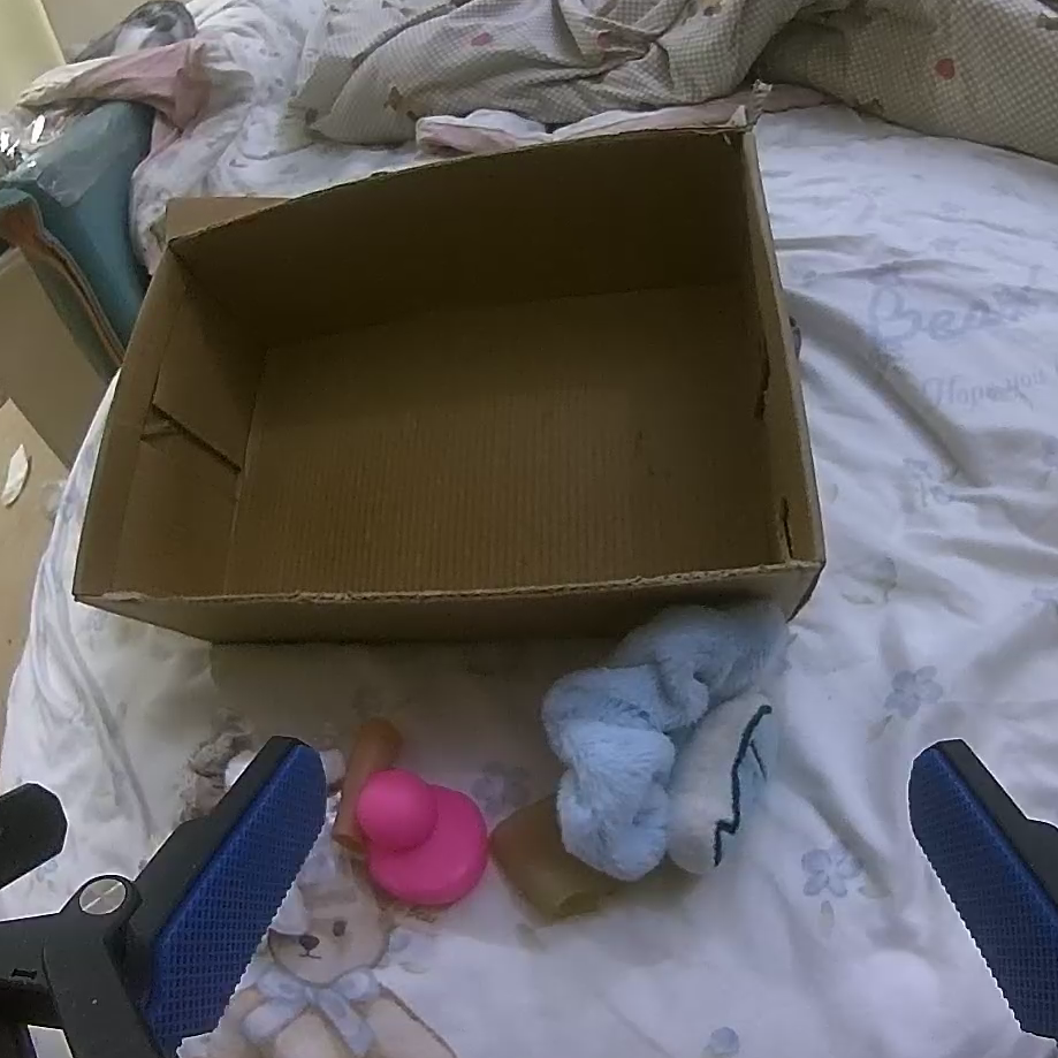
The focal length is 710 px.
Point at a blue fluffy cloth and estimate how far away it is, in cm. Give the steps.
Position in the image: (623, 722)
Endpoints: (565, 845), (699, 608)
Size in pixels = sqrt((699 - 565)**2 + (845 - 608)**2) = 272 px
Actual size ~ 8.1 cm
Depth = focal length * actual size / size in pixels = 710 * 8.1 / 272 = 21.1 cm
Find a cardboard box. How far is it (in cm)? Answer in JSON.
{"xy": [501, 394], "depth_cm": 33.5}
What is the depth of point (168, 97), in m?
0.549
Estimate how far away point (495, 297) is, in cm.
34.5
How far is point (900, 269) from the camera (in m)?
0.395
